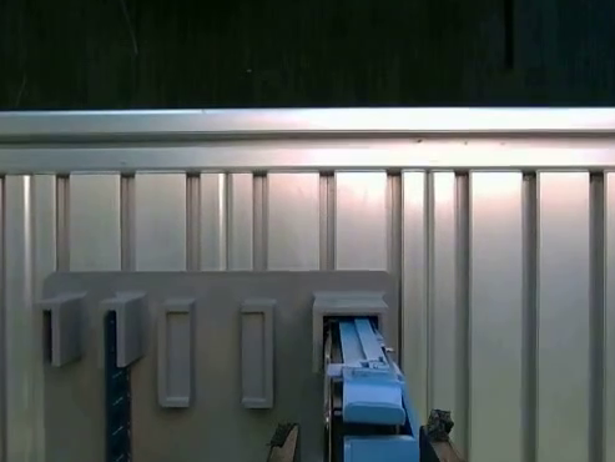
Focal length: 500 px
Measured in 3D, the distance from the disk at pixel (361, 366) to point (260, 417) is 13.6 cm.
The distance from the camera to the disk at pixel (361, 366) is 17.1 cm.
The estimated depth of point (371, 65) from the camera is 109.3 cm.
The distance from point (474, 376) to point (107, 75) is 110.5 cm.
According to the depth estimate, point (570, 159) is 28.2 cm from the camera.
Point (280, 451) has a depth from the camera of 12.7 cm.
